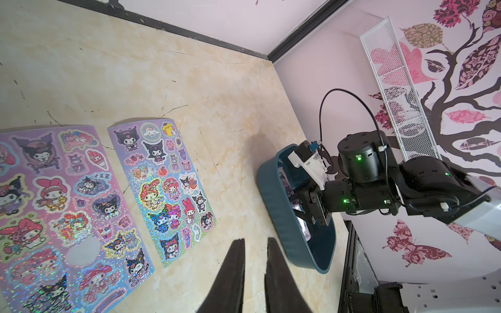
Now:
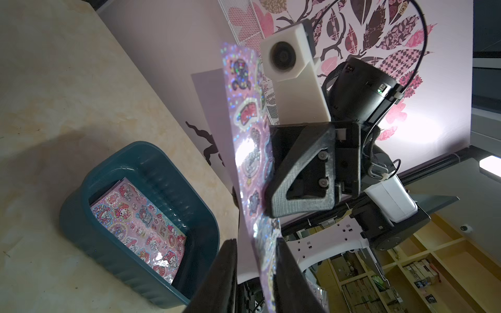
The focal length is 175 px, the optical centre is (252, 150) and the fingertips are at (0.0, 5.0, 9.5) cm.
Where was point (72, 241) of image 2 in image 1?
[259, 189]
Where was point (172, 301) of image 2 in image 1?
[304, 258]
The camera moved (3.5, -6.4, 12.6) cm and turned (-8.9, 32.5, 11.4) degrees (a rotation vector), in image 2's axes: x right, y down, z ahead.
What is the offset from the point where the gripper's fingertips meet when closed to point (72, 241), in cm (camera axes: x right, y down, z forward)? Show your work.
In image 1: (259, 189)
Lens distortion: small
Corrected for the turn = (259, 189) rotated by (8.9, -32.5, -11.4) degrees = (158, 173)
Shift in x = 158 - 72 = 86 px
Pixels from centre = 158 - 252 = -94 px
Depth = (focal length × move right - pixels from centre × move ahead) / shift = (175 × 3.5 - (-94) × 12.6) / 86 = (612.5 - (-1184.4)) / 86 = 1796.9 / 86 = 20.9 cm
Right of the camera ≈ -21.5 cm
Down from the camera ≈ 10.2 cm
From the fingertips = (right, down, depth) - fingertips = (-21.5, 10.2, 20.9) - (0.0, 5.0, 9.5) = (-21.5, 5.2, 11.4) cm
Would the fingertips close on that exact spot? no
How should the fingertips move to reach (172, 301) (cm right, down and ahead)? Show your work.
In image 1: (304, 258)
Lens distortion: small
Corrected for the turn = (304, 258) rotated by (8.9, -32.5, -11.4) degrees = (218, 219)
Shift in y = 219 - 301 = -82 px
Pixels from centre = 219 - 150 = 69 px
Depth = (focal length × move down - pixels from centre × move ahead) / shift = (175 × (-6.4) - 69 × 12.6) / (-82) = (-1120 - 869.4) / (-82) = -1989.4 / (-82) = 24.3 cm
Right of the camera ≈ -11.0 cm
Down from the camera ≈ 19.7 cm
From the fingertips = (right, down, depth) - fingertips = (-11.0, 19.7, 24.3) - (0.0, 5.0, 9.5) = (-11.0, 14.7, 14.8) cm
Would the fingertips close on that exact spot? no
